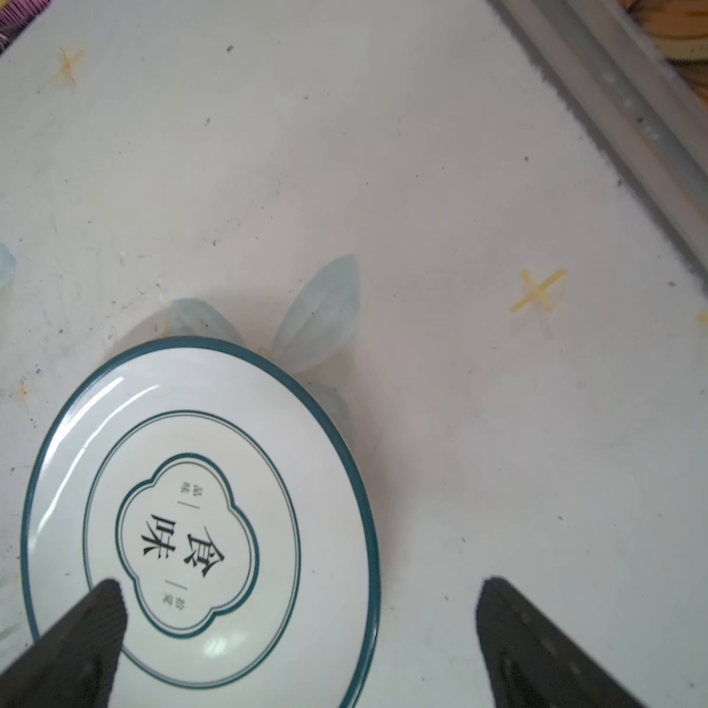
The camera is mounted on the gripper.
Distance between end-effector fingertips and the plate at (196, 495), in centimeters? About 10.1 centimeters from the plate at (196, 495).
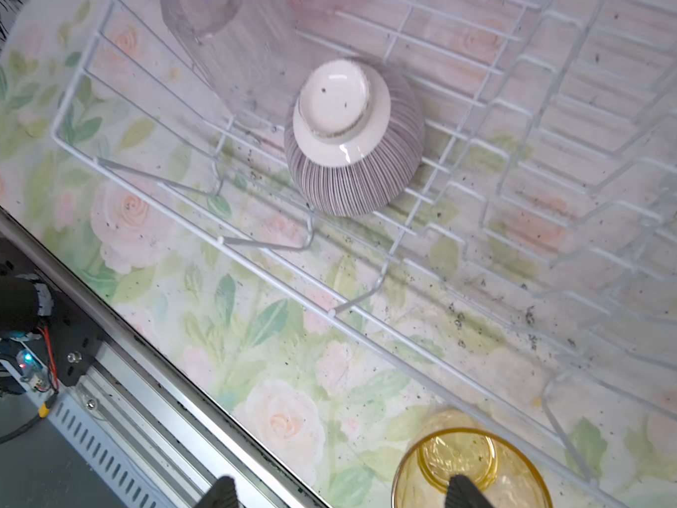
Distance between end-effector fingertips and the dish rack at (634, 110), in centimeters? About 32.5 centimeters from the dish rack at (634, 110).
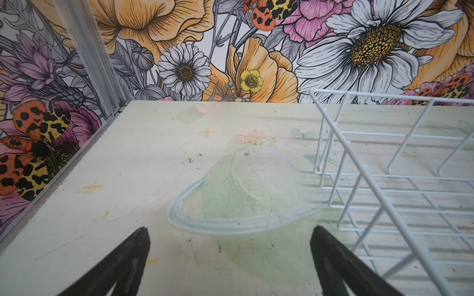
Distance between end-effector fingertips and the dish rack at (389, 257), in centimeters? About 20.7 centimeters from the dish rack at (389, 257).
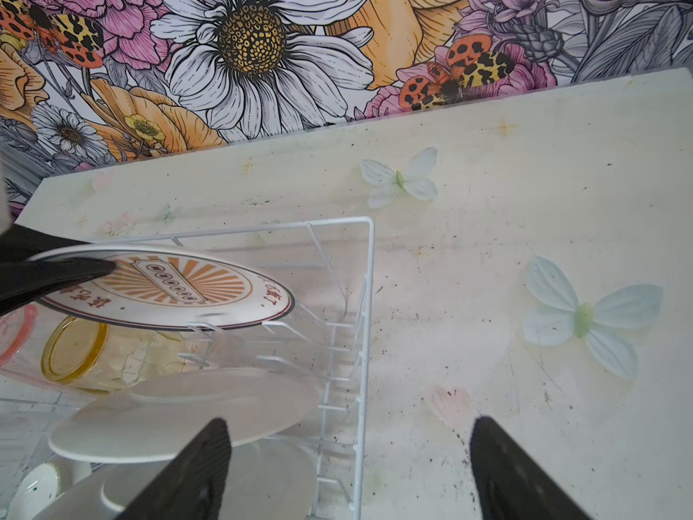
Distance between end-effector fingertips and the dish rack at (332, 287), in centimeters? About 27.0 centimeters from the dish rack at (332, 287).
